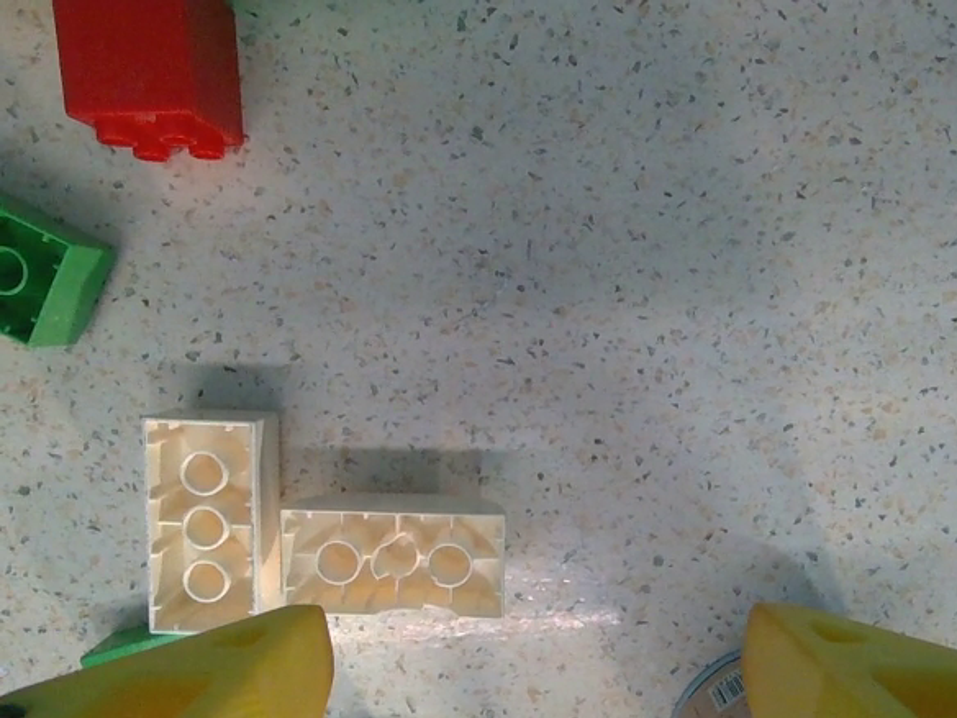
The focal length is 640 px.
Suppose the cream oblong brick at (362, 553) is centered in the frame; which way should the camera turn to center the green brick at (56, 266) instead, left or right? Format: JSON
=> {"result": "left"}
Scanning the photo from the right edge inward, does the cream oblong brick at (362, 553) show up later than the green brick at (56, 266)? Format: JSON
=> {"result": "no"}
If the image is read out row by row starting from the top, is the green brick at (56, 266) reached before the cream oblong brick at (362, 553)? Format: JSON
=> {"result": "yes"}
